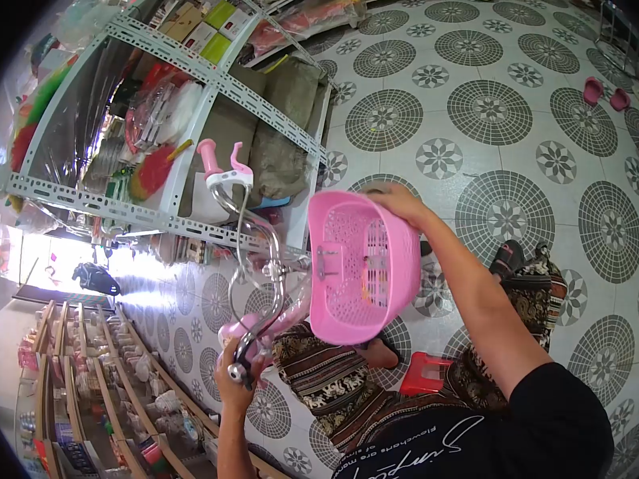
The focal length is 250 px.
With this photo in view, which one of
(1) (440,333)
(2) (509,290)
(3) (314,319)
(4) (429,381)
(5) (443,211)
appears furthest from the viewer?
(5) (443,211)

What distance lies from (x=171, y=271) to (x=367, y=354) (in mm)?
1980

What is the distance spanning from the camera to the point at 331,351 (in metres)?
0.506

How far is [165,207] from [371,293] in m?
0.572

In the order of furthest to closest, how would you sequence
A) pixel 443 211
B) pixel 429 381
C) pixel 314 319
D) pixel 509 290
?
pixel 443 211, pixel 429 381, pixel 314 319, pixel 509 290

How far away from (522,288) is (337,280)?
0.355m

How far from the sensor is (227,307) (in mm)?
1381

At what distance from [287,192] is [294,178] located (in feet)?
0.313

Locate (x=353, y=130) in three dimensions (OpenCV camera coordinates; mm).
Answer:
(158, -532, 1105)

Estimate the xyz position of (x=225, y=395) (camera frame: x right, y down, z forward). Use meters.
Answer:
(-0.170, 0.266, 0.340)

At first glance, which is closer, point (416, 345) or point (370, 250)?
point (370, 250)

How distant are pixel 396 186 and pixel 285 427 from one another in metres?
1.218

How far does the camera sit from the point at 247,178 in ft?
1.306

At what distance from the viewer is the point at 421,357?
686 millimetres

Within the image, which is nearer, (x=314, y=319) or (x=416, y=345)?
(x=314, y=319)

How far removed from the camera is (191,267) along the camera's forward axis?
1.730 m

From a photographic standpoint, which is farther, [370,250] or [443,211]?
[443,211]

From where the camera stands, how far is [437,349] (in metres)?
0.702

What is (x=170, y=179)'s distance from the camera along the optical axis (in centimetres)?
59.3

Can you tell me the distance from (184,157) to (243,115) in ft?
1.428

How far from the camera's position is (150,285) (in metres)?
2.317

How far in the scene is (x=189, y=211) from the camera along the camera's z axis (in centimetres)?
75.0

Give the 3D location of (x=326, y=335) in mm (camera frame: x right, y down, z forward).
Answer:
(12, 168, 408)
